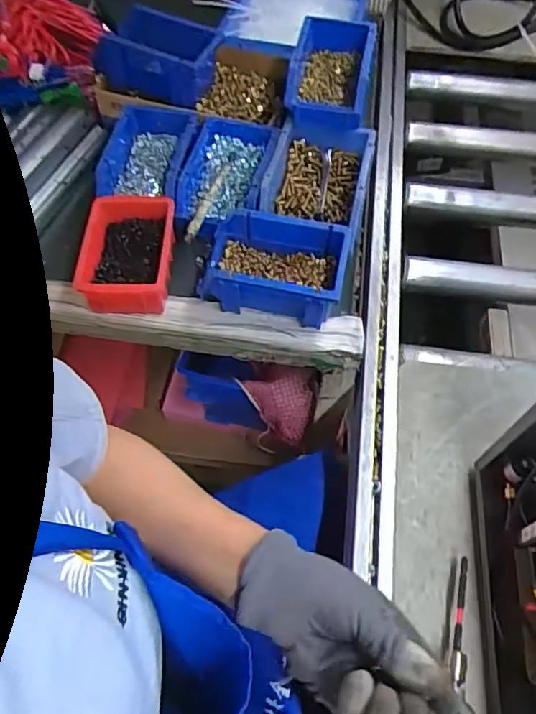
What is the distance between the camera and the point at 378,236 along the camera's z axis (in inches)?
30.44

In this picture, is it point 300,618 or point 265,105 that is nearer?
point 300,618

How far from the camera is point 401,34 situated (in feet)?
3.421

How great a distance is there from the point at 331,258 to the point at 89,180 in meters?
0.356

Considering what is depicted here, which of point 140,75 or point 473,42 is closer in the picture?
point 140,75

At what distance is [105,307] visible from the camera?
639mm

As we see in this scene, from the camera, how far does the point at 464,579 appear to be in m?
0.514

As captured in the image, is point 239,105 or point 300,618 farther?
point 239,105

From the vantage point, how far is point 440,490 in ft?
1.865

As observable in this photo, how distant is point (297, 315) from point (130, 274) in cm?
20.9

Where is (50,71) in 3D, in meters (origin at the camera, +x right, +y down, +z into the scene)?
(-0.331, -0.435, 0.835)

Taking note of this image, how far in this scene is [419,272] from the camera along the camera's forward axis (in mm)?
750

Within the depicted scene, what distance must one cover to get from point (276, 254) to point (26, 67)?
51.6cm

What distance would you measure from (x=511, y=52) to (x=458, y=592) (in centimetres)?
92.0

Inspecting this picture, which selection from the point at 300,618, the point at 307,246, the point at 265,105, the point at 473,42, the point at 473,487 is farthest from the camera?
the point at 473,42

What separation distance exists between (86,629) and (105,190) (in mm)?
582

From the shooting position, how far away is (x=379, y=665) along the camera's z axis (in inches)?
13.14

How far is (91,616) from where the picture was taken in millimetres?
252

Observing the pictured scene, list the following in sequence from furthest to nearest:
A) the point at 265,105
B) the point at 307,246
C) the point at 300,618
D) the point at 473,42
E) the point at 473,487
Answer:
the point at 473,42
the point at 265,105
the point at 307,246
the point at 473,487
the point at 300,618

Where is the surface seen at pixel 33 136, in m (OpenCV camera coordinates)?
(-0.332, -0.312, 0.776)

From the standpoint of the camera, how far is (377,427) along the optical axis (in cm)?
61.5

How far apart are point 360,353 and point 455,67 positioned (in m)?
0.699

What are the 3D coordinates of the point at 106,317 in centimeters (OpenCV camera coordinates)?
(-18.8, -4.6, 63.8)
